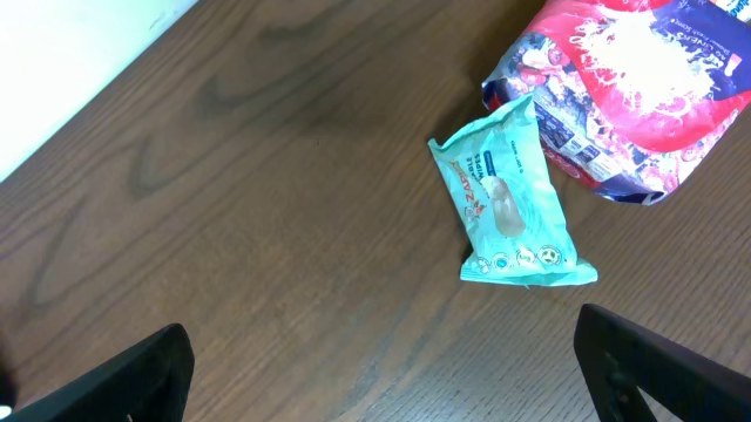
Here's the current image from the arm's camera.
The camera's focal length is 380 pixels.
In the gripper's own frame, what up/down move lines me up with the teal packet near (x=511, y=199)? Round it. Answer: The gripper should go 1 inch down.
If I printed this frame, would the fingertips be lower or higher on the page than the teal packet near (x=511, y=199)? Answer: In the frame, the fingertips appear lower than the teal packet near (x=511, y=199).
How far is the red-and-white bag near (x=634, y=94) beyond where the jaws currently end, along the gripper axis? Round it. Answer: 6 inches ahead.
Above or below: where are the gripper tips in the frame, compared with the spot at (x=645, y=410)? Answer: In the frame, the gripper tips are above the spot at (x=645, y=410).
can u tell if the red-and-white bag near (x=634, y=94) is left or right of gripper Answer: Right.
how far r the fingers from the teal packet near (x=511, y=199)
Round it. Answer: That's about 7 inches.
